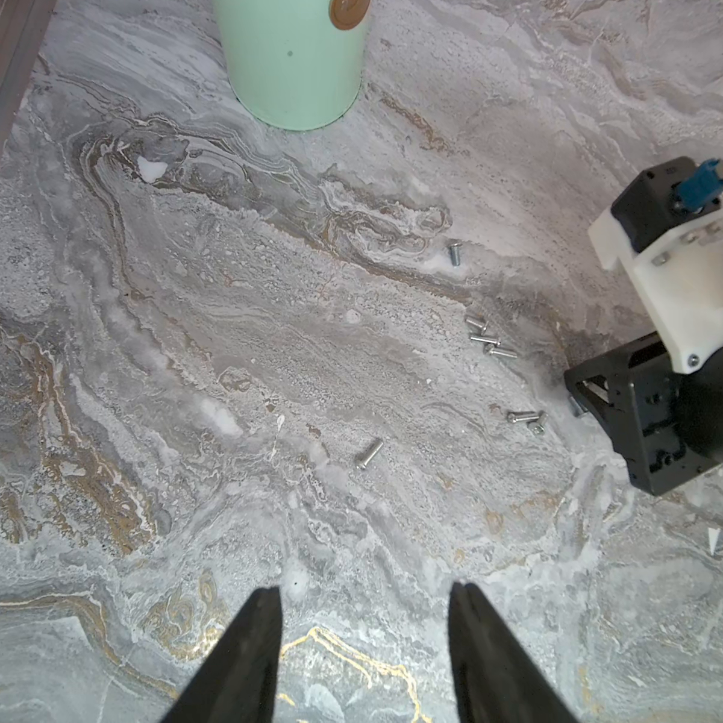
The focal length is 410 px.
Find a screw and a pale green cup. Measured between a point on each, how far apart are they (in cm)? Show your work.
Screw: at (364, 458), depth: about 27.3 cm
Pale green cup: at (288, 46), depth: about 24.9 cm
Offset in the image plane: about 24.6 cm
Depth offset = 27.3 - 24.9 = 2.4 cm
Total distance = sqrt(offset in the image plane^2 + depth offset^2) = sqrt(24.6^2 + 2.4^2) = 24.7 cm
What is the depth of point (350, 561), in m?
0.267
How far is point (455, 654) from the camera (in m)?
0.090
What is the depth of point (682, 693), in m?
0.276
